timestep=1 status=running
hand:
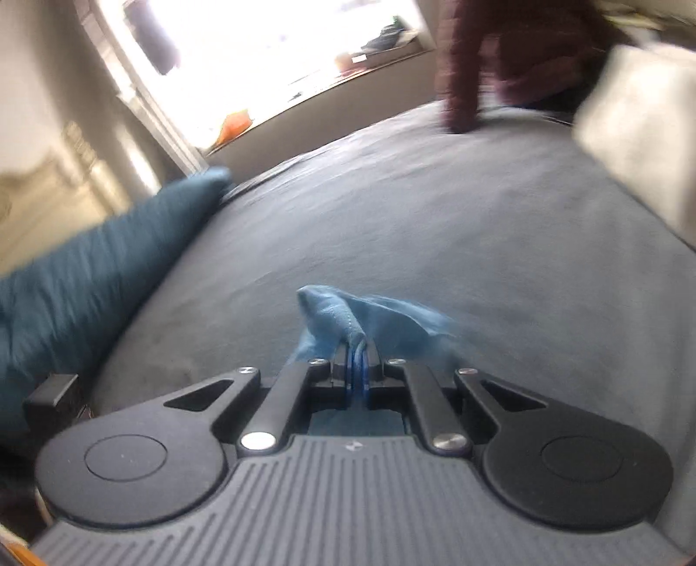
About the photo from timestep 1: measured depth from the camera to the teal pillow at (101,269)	73.7cm
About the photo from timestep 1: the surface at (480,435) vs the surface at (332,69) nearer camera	The surface at (480,435)
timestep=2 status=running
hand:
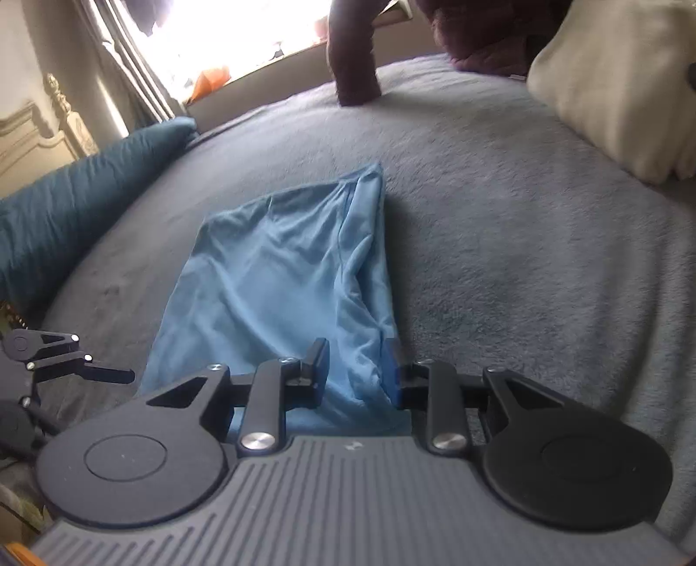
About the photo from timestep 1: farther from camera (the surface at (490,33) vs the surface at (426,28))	The surface at (426,28)
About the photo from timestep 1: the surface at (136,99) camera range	150.5cm
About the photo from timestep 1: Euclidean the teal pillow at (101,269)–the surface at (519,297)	99.9cm
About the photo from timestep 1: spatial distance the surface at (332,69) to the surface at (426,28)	92.9cm
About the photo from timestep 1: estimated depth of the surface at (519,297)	30.9cm
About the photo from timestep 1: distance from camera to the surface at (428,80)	143.8cm
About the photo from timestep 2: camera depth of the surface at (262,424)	6.7cm
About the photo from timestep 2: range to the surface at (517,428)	6.1cm
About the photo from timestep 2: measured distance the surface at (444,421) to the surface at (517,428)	1.7cm
